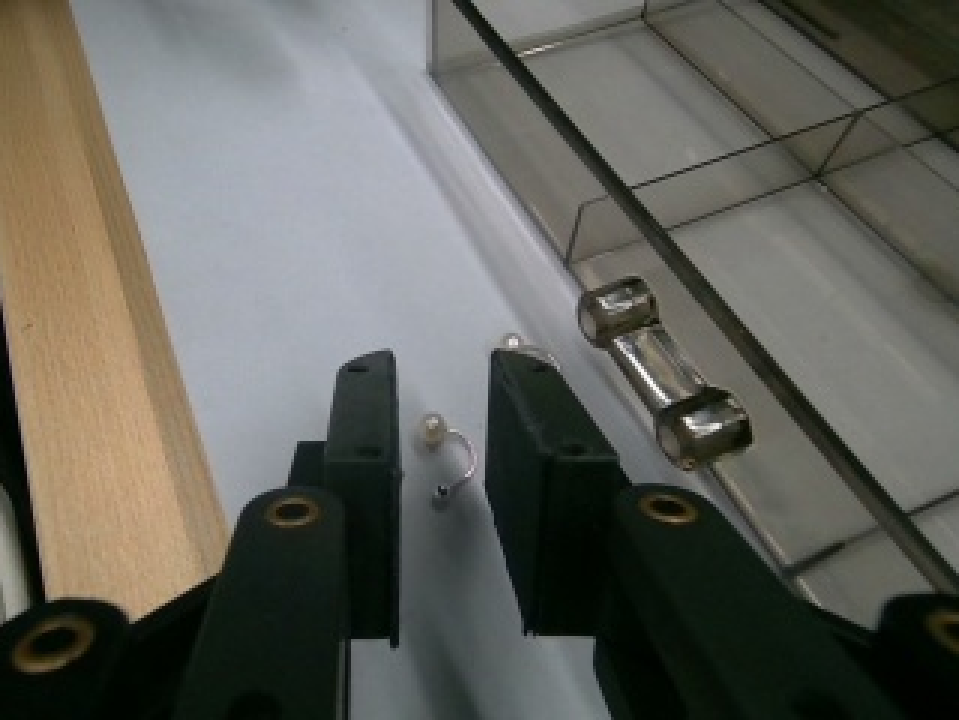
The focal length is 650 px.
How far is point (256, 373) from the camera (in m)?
0.130
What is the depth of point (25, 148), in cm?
19.9
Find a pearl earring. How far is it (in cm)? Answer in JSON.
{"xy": [433, 427], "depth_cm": 12.2}
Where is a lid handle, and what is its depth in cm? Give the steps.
Pixel: (657, 373)
Edge pixels: (606, 285), (720, 454)
Span in pixels = sqrt((720 - 606)**2 + (454 - 285)**2) = 204 px
True span ~ 3.4 cm
Distance = focal length * true span / span in pixels = 650 * 3.4 / 204 = 10.8 cm
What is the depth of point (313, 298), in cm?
13.9
